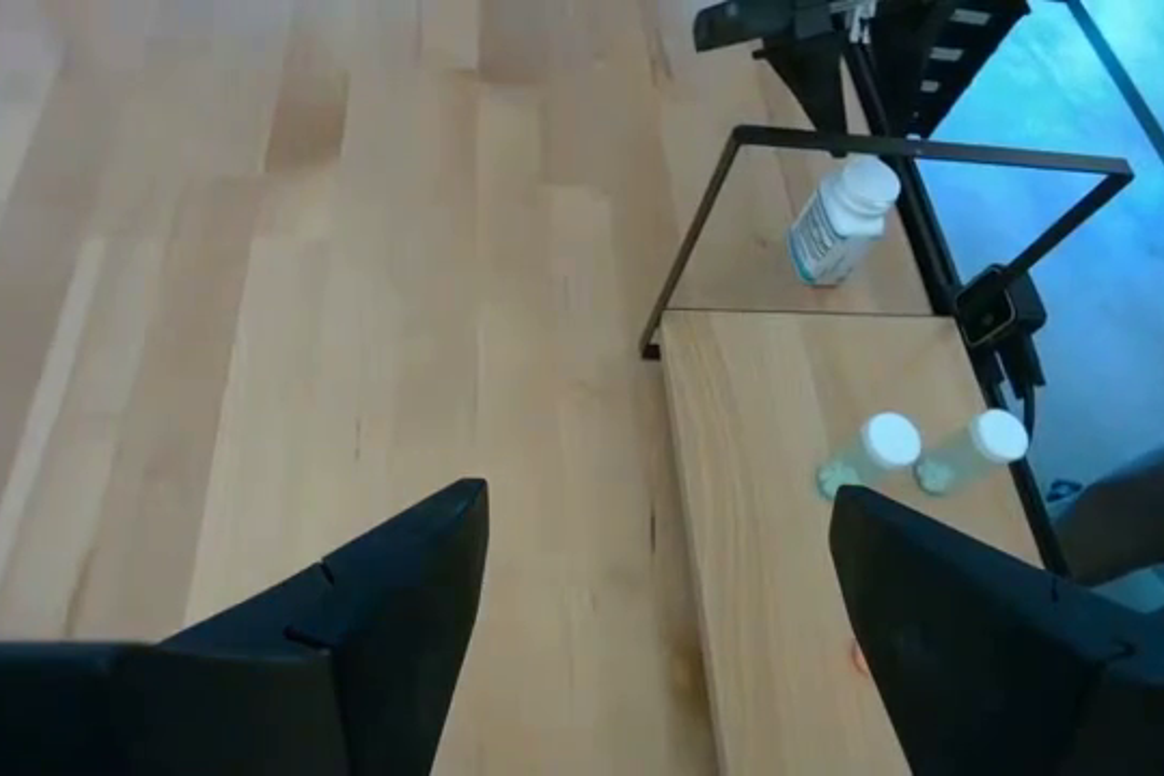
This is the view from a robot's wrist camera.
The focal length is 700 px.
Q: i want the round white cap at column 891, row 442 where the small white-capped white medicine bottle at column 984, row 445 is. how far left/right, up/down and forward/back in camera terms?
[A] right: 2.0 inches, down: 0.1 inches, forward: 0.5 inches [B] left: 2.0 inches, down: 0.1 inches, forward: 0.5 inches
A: A
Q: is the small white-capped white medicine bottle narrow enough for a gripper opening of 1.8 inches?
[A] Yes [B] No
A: A
